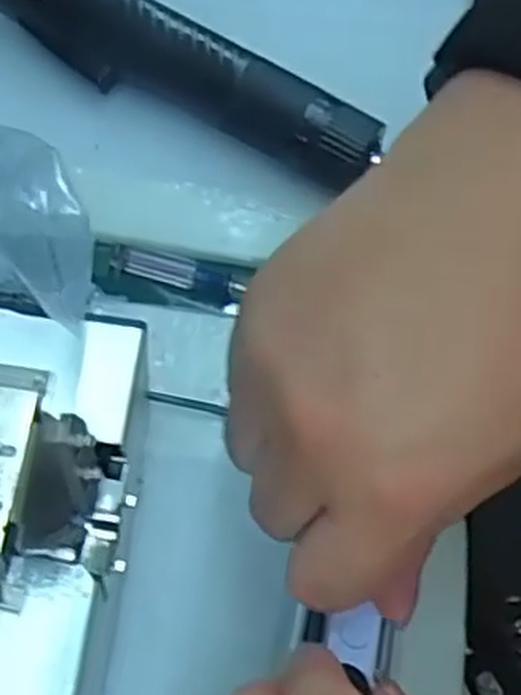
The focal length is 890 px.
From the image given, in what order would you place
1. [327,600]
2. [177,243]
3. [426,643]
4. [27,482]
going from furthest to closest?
[177,243] > [426,643] > [327,600] > [27,482]

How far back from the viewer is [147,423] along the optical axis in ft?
1.080

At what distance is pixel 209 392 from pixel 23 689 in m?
0.143

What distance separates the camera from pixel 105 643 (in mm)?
292

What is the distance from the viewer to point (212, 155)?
393 millimetres

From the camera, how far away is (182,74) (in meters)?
0.383

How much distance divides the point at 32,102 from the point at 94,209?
68 mm

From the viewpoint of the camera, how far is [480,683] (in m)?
0.425

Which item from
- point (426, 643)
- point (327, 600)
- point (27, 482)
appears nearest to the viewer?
point (27, 482)

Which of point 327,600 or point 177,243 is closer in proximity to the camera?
point 327,600

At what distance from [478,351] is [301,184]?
18.6cm

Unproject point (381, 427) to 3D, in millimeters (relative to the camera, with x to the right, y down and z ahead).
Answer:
(29, 19, 218)

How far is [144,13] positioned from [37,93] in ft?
0.206

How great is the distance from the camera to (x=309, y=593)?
24.4cm

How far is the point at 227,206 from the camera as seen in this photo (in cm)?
38.3

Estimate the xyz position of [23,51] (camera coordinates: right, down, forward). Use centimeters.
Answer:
(-11.0, -13.7, 40.3)

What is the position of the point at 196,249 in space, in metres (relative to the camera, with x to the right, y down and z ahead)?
(-0.027, -0.041, 0.372)

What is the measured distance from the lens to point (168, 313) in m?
0.355

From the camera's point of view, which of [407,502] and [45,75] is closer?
[407,502]

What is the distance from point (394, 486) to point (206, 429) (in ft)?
0.406

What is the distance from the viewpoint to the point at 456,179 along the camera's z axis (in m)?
0.227

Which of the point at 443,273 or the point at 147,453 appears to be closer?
the point at 443,273

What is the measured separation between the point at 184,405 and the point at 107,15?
7.08 inches
